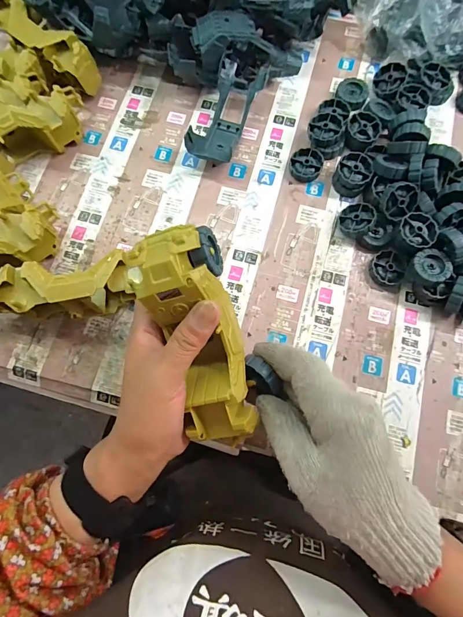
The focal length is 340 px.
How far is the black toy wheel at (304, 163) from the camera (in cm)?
40.7
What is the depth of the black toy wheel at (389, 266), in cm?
37.9
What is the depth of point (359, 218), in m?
0.377
